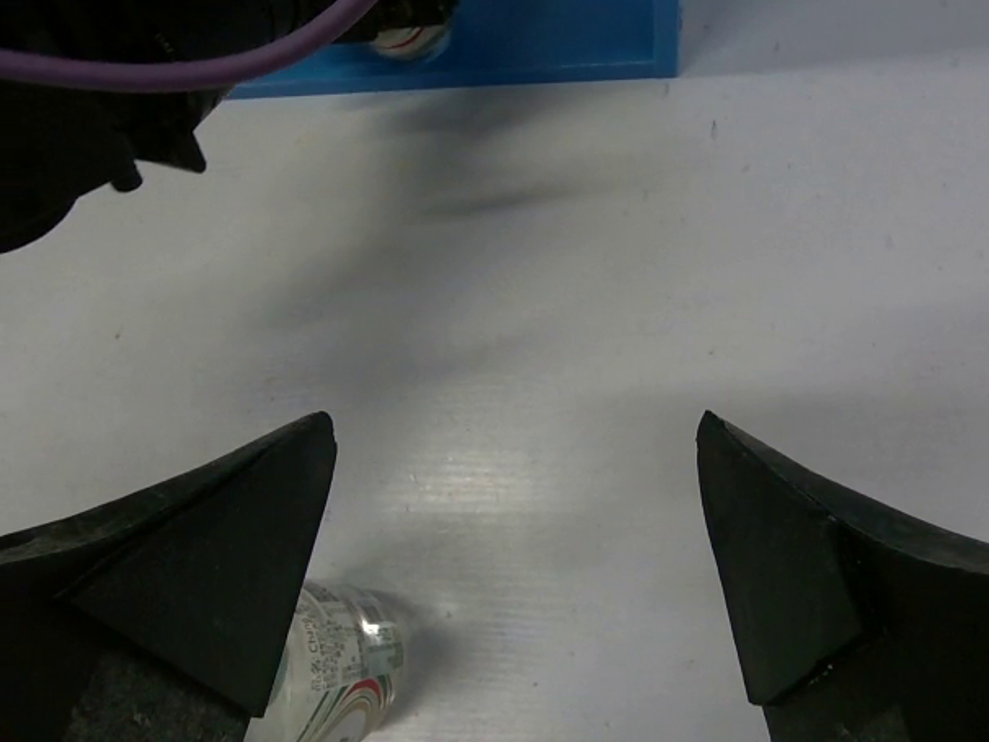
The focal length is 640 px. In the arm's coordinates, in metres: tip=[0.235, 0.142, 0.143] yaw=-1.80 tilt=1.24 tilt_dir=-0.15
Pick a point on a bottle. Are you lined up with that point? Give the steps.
Bottle: at (338, 675)
Where the gripper would land if lowered vertically: (594, 505)
Gap right in the image ≈ -0.074 m
Gap up in the image ≈ -0.061 m
Image right, in the arm's axes = (cos(yaw), sin(yaw)) = (cos(-1.80), sin(-1.80)) = (-0.227, -0.974)
Image up, in the arm's axes = (-sin(yaw), cos(yaw)) = (0.974, -0.227)
Move = gap right × image right + gap up × image up = -0.074 × (-0.227, -0.974) + (-0.061) × (0.974, -0.227) = (-0.043, 0.086) m
New position = tip + move = (0.235, 0.142) + (-0.043, 0.086) = (0.192, 0.228) m
Length of the move = √((-0.043)² + 0.086²) = 0.096 m
Lined up (within 0.02 m)? 0.096 ≥ 0.02, so no
